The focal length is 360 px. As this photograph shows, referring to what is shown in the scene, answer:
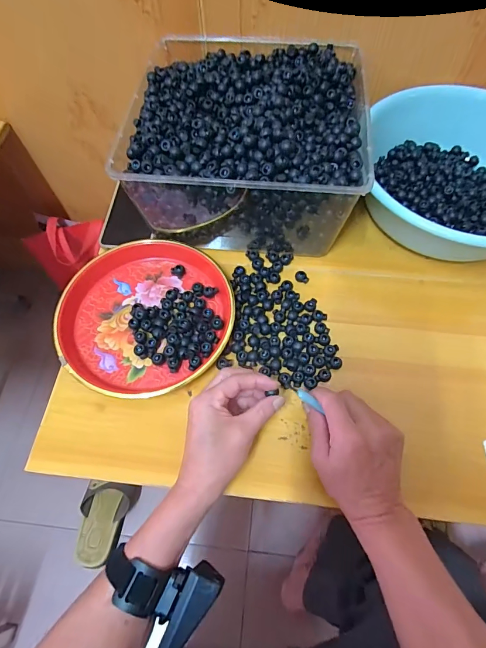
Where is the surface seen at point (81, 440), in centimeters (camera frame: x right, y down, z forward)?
(-18.6, 13.4, 41.8)

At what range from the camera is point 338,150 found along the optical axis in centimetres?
41.8

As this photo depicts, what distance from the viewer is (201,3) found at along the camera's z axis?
1.527ft

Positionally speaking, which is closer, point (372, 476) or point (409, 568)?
point (409, 568)

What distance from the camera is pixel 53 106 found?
2.032 ft

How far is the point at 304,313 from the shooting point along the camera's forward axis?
1.541 ft

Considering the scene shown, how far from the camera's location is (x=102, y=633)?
0.927 ft

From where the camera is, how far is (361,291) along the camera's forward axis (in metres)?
0.494

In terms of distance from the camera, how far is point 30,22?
498 millimetres

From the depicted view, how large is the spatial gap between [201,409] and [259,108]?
0.349 meters

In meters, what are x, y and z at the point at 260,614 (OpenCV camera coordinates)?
(0.035, 0.566, 0.709)

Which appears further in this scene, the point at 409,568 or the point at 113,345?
the point at 113,345

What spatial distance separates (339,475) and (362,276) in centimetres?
27.0

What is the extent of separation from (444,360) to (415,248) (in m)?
0.169

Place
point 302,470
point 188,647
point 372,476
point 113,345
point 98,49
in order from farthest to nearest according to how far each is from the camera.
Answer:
point 188,647 → point 98,49 → point 113,345 → point 302,470 → point 372,476

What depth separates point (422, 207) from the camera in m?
0.514

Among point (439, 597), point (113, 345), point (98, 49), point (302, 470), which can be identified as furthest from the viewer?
point (98, 49)

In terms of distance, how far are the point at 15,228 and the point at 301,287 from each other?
731 mm

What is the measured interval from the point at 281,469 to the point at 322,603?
0.279 meters

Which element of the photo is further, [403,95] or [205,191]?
[403,95]

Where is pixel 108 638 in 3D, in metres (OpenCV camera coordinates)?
(-0.104, 0.244, 0.282)

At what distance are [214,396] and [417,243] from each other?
1.214 ft

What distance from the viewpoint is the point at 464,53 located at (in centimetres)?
47.9
